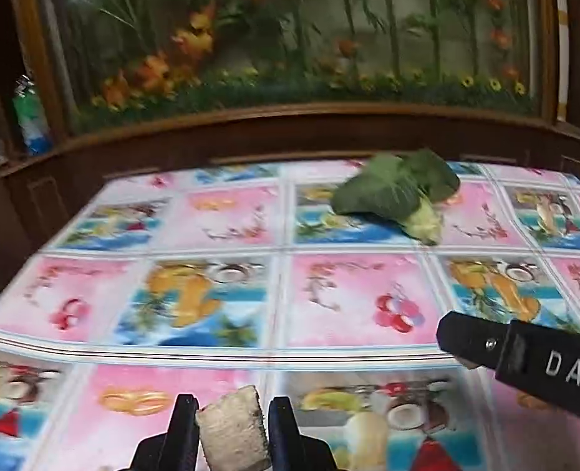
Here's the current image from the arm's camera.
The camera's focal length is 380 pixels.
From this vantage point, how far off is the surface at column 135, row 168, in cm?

127.6 cm

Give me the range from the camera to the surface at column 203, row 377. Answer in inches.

9.7 in

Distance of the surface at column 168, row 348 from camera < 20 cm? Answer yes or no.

no

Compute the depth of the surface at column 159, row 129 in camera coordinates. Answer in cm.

119.8 cm

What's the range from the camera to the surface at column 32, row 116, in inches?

44.9 in

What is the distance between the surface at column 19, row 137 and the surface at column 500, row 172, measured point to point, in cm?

153.9 cm

